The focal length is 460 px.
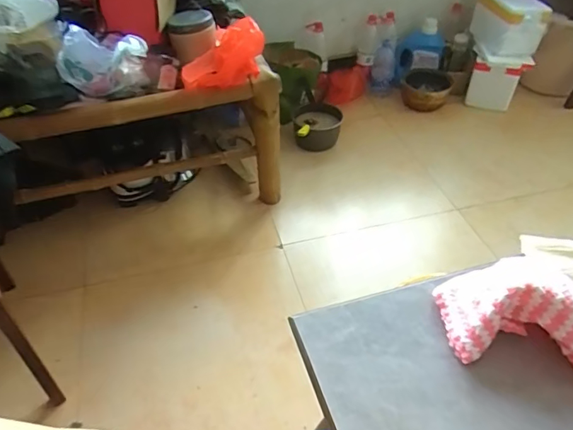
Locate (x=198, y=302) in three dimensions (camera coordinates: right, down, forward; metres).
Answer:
(-0.243, 0.239, 1.265)

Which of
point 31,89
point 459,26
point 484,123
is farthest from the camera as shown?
point 459,26

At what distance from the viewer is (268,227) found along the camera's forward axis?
145.6cm

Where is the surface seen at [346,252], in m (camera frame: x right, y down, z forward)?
(0.179, 0.112, 1.419)

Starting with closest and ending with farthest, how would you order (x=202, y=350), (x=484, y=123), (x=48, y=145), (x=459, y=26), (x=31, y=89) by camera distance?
1. (x=31, y=89)
2. (x=202, y=350)
3. (x=48, y=145)
4. (x=484, y=123)
5. (x=459, y=26)

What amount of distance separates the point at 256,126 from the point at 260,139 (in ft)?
0.154

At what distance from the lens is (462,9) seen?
7.068 ft

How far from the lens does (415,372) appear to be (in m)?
0.497

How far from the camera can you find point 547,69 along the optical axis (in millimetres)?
1868

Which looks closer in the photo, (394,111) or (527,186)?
(527,186)

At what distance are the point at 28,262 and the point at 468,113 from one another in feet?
5.582

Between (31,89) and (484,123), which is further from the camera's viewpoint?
(484,123)

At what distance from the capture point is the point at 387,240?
146.3 cm

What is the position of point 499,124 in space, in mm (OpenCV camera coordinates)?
(845, -362, 1893)

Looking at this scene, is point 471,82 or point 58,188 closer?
point 58,188

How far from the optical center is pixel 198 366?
1152mm

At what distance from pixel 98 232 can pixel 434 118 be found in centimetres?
133.1

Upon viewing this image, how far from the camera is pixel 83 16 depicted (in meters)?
1.159

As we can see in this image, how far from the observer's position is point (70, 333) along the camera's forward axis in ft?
3.989

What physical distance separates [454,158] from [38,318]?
142.0cm

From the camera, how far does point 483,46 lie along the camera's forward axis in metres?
1.847

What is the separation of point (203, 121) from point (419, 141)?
2.666ft

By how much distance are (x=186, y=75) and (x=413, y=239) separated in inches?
32.92
